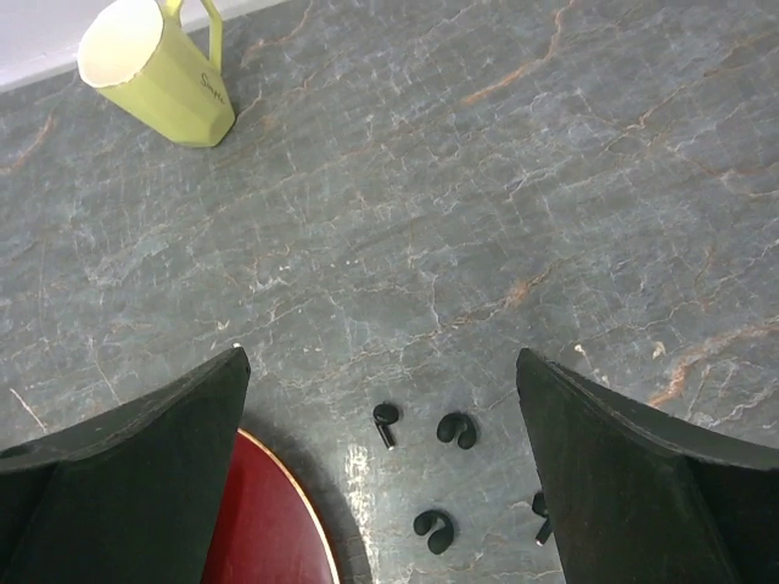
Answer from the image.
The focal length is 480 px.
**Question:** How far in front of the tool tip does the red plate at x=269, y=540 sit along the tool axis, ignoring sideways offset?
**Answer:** The forward offset of the red plate at x=269, y=540 from the gripper's fingertips along the gripper's pointing direction is 0.6 cm.

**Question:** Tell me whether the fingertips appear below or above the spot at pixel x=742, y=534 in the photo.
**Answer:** The fingertips appear above the spot at pixel x=742, y=534 in the photo.

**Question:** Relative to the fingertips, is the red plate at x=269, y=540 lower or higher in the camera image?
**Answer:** The red plate at x=269, y=540 is lower in the camera image.

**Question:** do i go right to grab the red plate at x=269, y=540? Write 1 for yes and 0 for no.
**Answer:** 0

